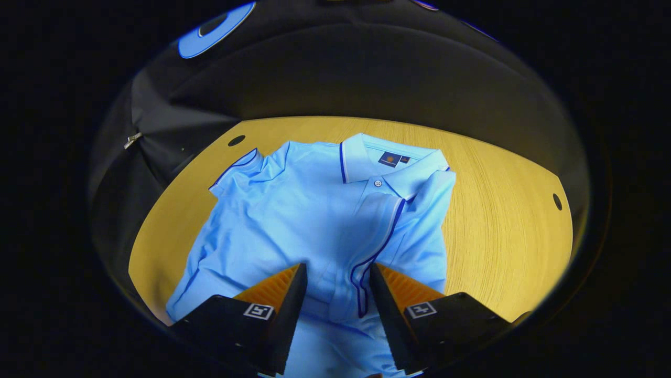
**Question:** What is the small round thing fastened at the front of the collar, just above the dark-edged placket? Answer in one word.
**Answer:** Button

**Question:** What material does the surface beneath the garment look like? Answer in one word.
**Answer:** Wood

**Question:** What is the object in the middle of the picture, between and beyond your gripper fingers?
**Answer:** It is a light blue polo shirt with dark blue trim.

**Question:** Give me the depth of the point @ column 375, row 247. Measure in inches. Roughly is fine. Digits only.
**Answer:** 6

